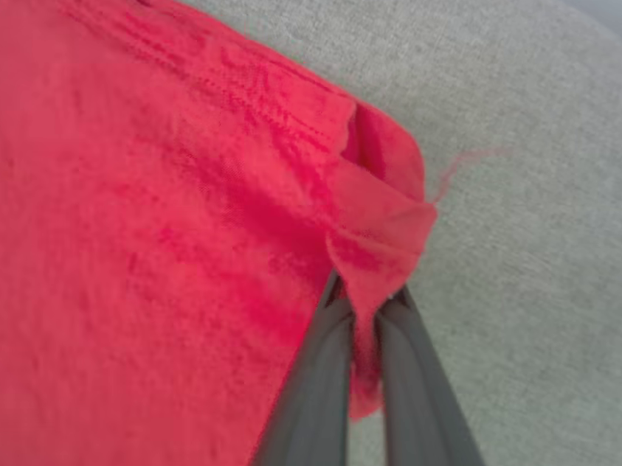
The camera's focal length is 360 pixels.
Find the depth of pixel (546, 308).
About 0.138 m
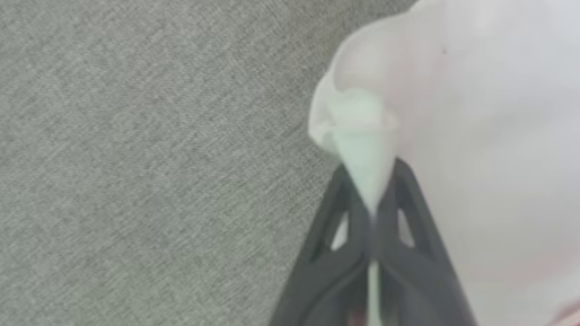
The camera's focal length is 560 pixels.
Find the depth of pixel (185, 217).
About 0.191 m
